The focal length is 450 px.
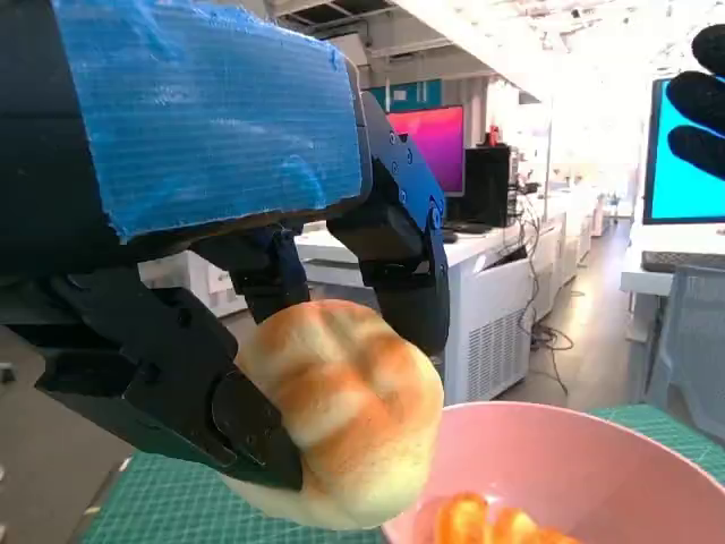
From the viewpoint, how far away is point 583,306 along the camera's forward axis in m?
3.212

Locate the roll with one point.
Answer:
[341, 409]

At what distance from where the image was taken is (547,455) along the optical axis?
1.087 ft

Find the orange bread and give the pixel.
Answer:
[487, 527]

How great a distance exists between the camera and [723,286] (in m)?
0.861

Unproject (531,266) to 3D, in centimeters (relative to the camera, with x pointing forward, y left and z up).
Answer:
(216.9, -83.6, 3.9)

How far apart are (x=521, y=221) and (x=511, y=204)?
23.2cm

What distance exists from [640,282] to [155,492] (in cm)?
105.7

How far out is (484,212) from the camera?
6.122 ft

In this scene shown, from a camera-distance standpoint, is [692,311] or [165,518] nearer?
[165,518]

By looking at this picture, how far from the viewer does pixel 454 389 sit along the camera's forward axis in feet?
5.085

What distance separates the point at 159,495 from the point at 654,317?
1056 mm

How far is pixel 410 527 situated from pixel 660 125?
117.8 centimetres

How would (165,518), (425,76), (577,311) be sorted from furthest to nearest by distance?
(425,76), (577,311), (165,518)

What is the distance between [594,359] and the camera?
7.378 ft

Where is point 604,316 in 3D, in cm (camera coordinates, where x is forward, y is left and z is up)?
(297.2, -163.9, -28.2)

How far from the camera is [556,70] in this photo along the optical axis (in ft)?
16.033

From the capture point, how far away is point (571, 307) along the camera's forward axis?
3180mm

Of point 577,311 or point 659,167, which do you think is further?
point 577,311
